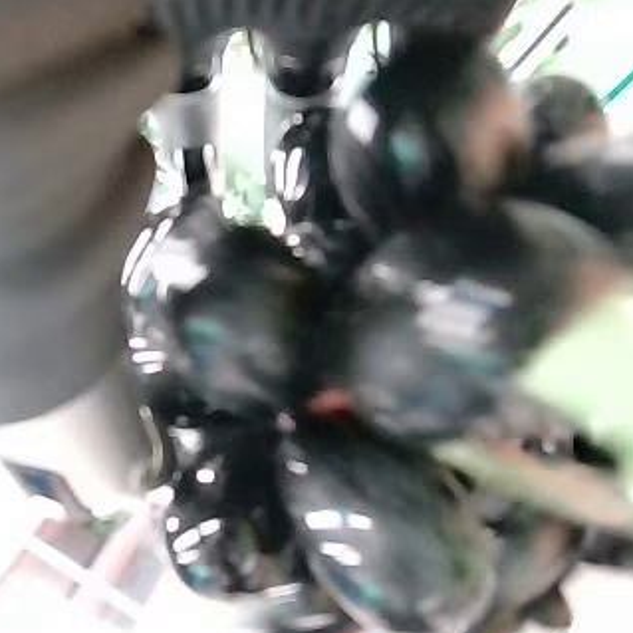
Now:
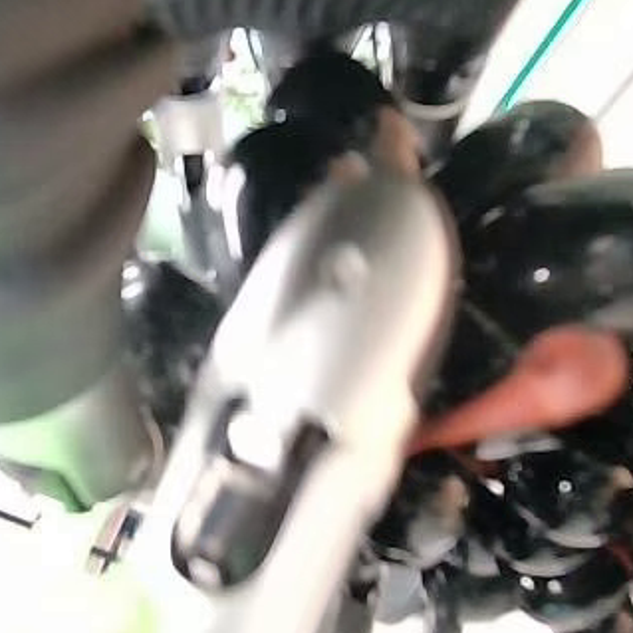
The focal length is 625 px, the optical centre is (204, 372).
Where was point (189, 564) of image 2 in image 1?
moved
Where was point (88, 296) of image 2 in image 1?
on the gripper
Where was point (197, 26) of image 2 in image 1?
on the gripper
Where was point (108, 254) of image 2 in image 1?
on the gripper
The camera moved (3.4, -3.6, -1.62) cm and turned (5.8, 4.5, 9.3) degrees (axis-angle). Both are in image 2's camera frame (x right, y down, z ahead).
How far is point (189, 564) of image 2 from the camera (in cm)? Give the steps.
In image 1: it moved, so can't triangulate
Depth ~ 6.9 cm
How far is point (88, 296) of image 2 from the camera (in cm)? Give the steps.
In image 1: it moves with the camera, so can't triangulate
Depth ~ 6.5 cm
